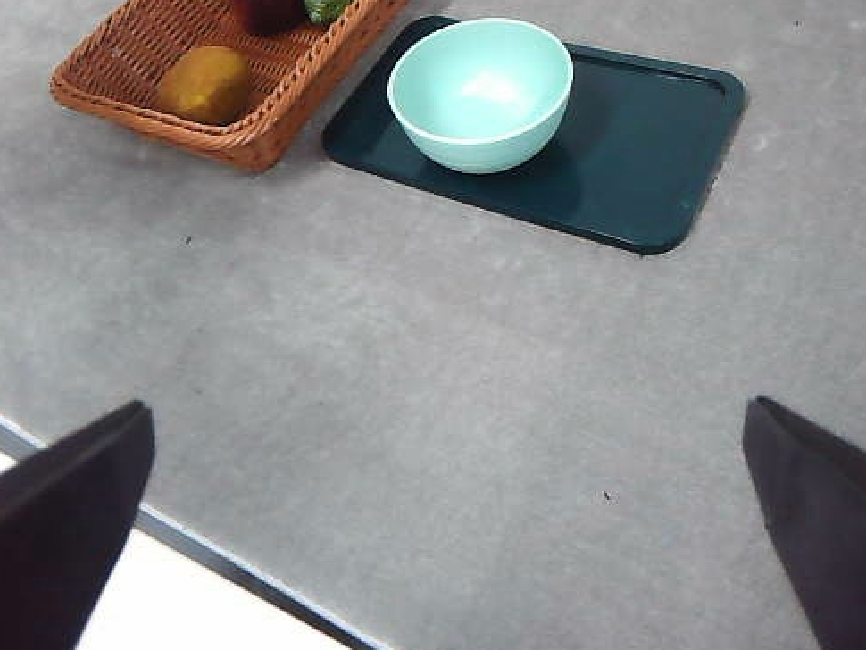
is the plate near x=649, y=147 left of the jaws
Nope.
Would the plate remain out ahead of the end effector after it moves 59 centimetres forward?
Nope.
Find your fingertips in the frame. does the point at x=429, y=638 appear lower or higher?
Lower.
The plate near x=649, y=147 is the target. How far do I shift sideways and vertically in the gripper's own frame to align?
Right: 13.3 centimetres / down: 6.9 centimetres.
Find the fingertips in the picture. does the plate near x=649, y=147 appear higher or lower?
Higher.
